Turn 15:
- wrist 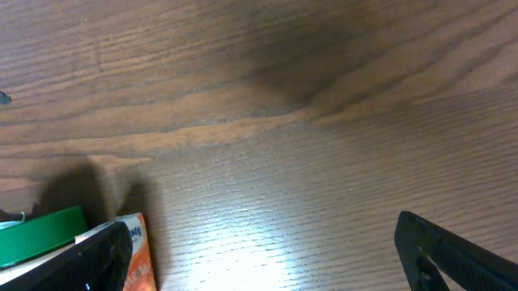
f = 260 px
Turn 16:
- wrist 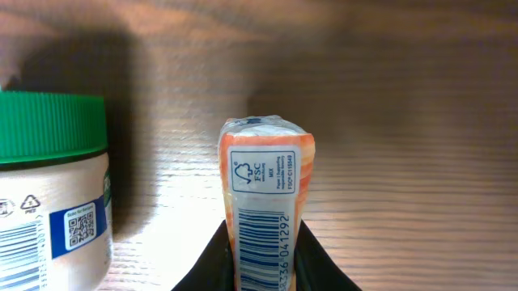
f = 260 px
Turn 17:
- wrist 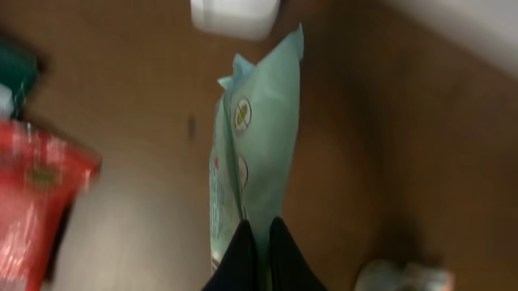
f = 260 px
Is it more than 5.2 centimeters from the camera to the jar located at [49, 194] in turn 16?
yep

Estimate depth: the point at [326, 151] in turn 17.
~33.3 centimeters

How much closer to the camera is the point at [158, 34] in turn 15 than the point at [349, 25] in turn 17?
11.8 centimeters

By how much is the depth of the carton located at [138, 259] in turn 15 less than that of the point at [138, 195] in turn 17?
9.4 centimeters

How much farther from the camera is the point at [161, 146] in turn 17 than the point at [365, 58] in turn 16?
16.5 centimeters

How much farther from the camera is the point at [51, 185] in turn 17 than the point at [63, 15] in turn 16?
12.2 centimeters

